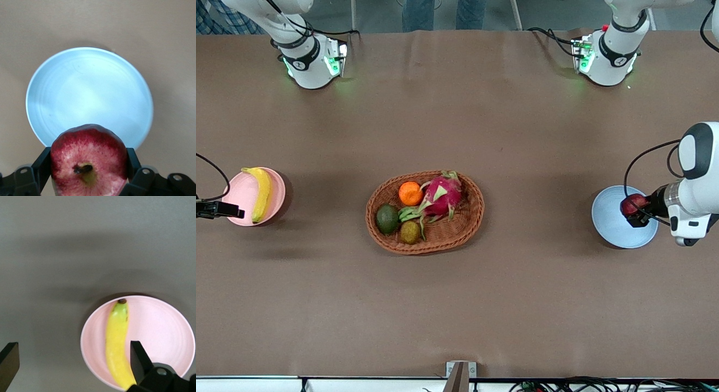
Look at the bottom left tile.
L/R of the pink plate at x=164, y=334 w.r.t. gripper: right
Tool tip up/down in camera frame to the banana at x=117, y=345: down
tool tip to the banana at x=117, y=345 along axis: 0.155 metres
